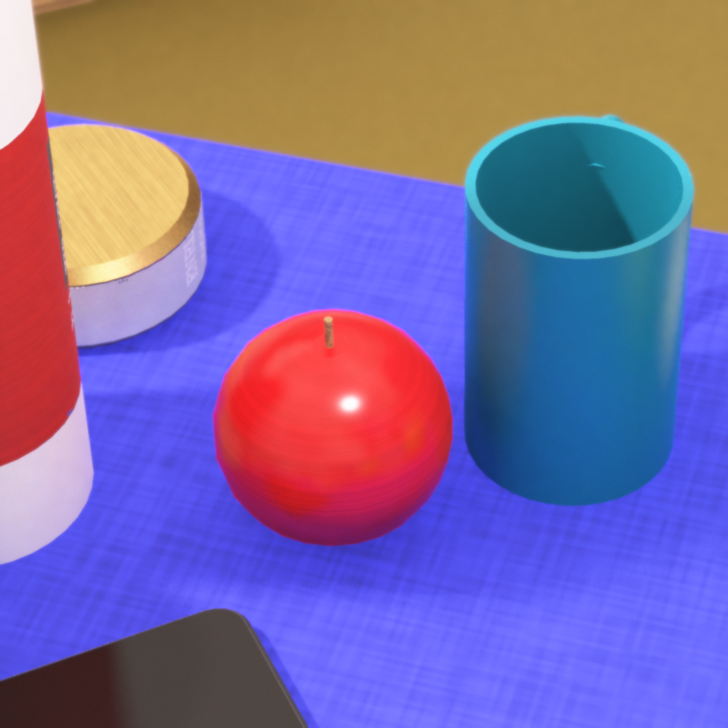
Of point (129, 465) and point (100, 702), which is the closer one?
point (100, 702)

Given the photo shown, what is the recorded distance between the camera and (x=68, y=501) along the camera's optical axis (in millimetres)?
792

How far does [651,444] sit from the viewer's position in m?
0.795

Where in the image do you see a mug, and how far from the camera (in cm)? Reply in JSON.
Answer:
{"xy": [574, 317], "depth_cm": 74.7}

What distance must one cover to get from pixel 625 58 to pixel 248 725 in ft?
5.622

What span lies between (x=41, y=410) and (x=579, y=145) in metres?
0.181

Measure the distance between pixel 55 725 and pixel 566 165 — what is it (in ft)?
0.750

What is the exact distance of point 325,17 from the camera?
2434 mm

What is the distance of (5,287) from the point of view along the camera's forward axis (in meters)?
0.722

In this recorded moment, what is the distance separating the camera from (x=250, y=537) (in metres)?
0.793

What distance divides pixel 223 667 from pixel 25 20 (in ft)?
0.636

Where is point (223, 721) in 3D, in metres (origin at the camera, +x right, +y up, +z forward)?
(-0.040, -0.101, 0.729)

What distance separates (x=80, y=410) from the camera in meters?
0.786

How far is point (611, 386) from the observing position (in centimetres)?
76.7

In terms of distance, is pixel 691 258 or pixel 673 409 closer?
pixel 673 409

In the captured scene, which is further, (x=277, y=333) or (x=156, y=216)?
(x=156, y=216)

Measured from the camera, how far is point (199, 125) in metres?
2.315

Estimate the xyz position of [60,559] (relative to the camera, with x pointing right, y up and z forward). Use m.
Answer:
(-0.093, -0.060, 0.788)
